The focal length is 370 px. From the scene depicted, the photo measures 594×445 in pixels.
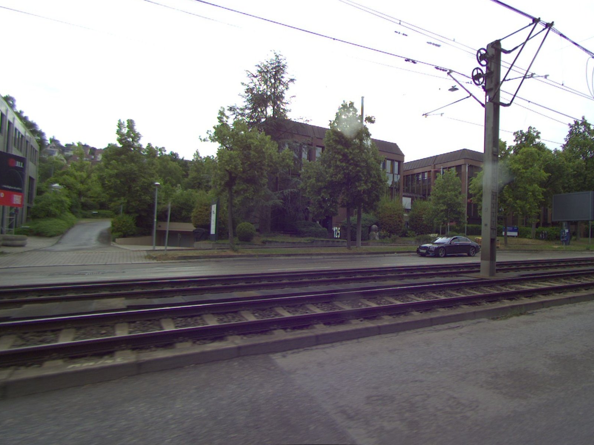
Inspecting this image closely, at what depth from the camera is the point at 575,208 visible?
3533cm

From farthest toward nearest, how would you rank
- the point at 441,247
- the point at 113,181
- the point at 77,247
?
the point at 113,181 → the point at 441,247 → the point at 77,247

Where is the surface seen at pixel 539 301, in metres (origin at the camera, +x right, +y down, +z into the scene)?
(4.68, 1.46, 6.74)

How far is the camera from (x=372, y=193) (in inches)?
956

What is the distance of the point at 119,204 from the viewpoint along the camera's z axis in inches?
1362

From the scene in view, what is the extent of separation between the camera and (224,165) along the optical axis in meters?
19.2

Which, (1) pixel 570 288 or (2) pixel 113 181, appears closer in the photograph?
(1) pixel 570 288

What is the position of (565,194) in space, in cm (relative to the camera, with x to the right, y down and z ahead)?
(2797, -284, 3632)

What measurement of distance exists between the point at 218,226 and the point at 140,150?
13.1m

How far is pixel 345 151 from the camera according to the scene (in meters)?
24.2

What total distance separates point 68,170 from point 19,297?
4818 cm

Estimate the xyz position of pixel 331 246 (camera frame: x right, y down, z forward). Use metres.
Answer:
(2.46, 1.60, 25.62)

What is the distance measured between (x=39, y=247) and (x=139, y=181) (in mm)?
11501

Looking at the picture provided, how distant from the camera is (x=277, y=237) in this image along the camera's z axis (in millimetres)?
28030

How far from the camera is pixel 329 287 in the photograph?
840 centimetres

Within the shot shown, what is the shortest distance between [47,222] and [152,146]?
1048 centimetres

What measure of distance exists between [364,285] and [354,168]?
16.3 meters

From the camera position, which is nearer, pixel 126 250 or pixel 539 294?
pixel 539 294

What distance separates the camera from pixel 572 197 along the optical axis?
3567 cm

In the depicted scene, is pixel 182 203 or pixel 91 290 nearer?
pixel 91 290

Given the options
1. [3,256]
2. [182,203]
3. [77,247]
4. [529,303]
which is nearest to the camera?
[529,303]

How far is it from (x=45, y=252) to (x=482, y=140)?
2149cm

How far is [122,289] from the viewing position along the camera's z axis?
29.3 ft
